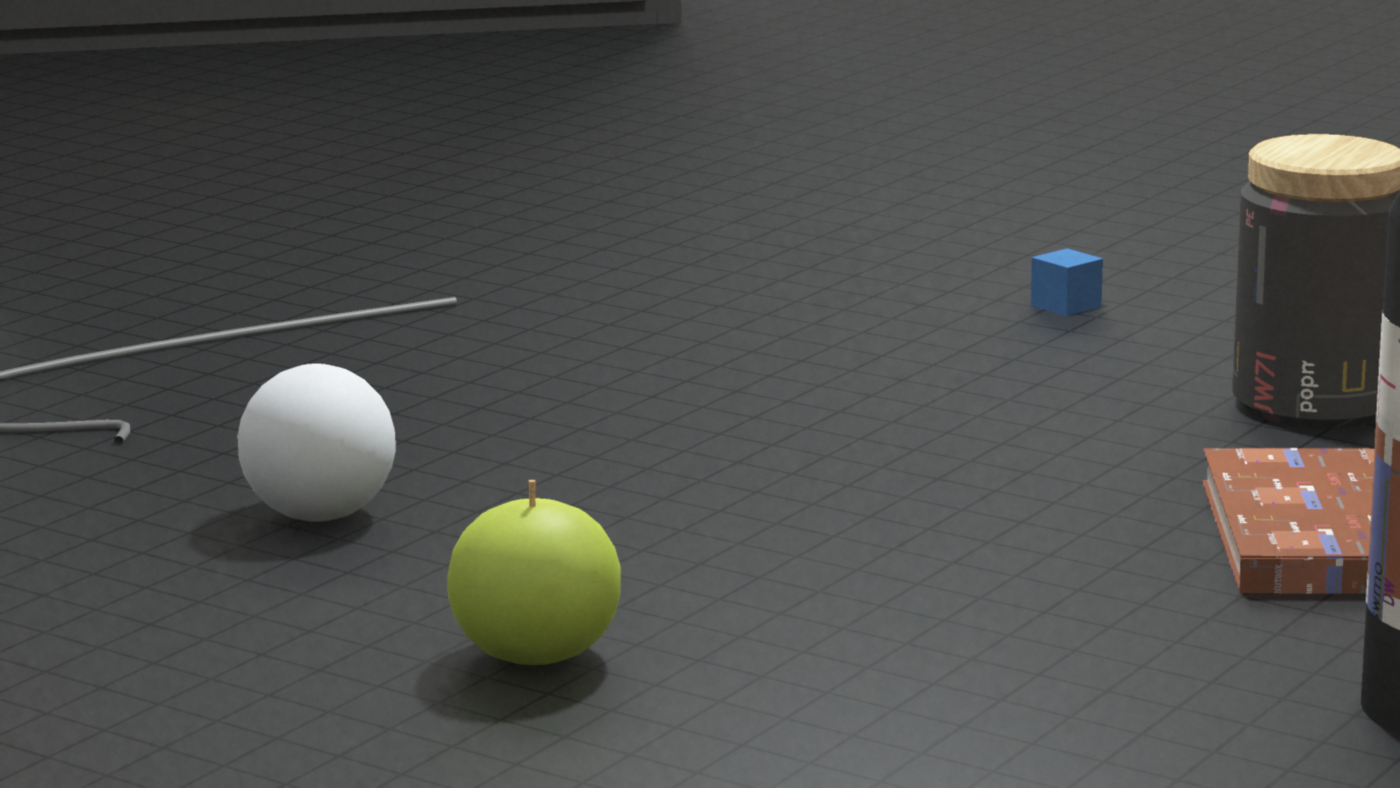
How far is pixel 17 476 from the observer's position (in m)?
1.501

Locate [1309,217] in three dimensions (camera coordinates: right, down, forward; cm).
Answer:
(27.3, -7.9, 151.8)

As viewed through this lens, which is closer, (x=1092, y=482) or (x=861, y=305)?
(x=1092, y=482)

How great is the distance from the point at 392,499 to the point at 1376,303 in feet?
1.486

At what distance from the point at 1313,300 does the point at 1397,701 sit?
349 millimetres

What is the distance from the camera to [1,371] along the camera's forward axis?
1.635 m

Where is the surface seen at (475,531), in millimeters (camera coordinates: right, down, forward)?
(-84, 52, 1273)

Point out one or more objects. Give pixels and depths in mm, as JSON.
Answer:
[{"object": "block", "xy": [1066, 282], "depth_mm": 1722}]

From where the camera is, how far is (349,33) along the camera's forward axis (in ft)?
7.866

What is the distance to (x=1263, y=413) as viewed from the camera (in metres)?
1.559

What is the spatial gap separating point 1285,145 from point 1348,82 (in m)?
0.705

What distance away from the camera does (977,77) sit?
7.418 ft

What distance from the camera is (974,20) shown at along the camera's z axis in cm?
244.1

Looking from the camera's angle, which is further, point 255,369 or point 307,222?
point 307,222

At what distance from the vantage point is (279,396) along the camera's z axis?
4.639 feet

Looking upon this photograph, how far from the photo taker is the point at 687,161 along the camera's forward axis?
204.5 cm

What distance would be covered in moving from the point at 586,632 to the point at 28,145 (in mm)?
940

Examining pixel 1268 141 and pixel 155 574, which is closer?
pixel 155 574
